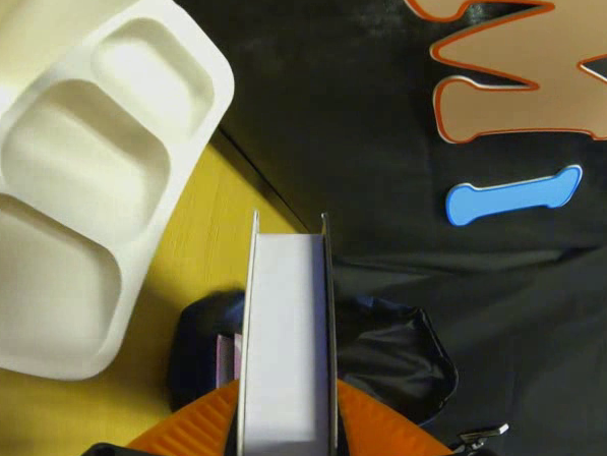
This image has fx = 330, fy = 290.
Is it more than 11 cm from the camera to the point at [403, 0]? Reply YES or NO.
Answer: YES
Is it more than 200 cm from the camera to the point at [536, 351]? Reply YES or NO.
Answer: NO
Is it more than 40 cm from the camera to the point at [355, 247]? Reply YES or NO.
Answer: YES
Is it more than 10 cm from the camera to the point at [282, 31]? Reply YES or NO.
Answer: YES
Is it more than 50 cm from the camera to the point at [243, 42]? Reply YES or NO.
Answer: NO
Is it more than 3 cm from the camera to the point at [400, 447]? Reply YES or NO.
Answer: YES
